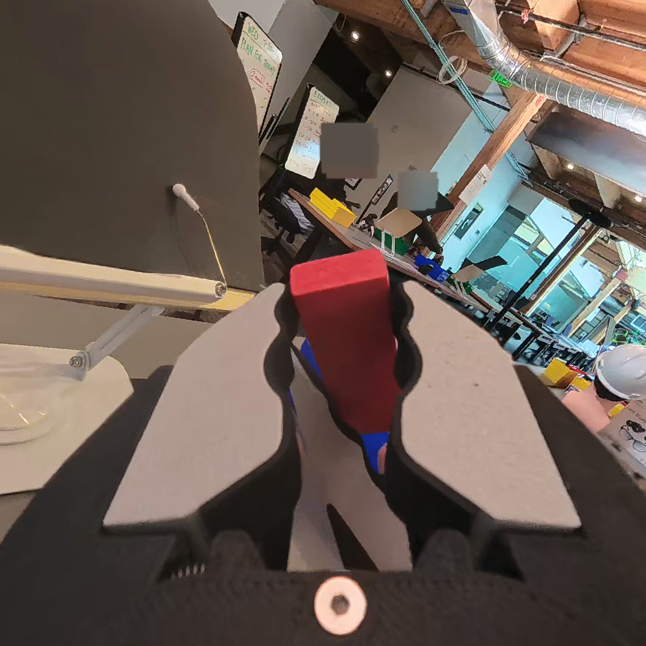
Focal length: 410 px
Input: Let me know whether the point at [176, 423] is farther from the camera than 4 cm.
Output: Yes.
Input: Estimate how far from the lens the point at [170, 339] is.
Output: Around 57.7 cm.
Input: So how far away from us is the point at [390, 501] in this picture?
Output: Around 7.7 cm.
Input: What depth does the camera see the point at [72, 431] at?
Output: Around 37.4 cm.
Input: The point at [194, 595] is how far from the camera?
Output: Around 5.1 cm.
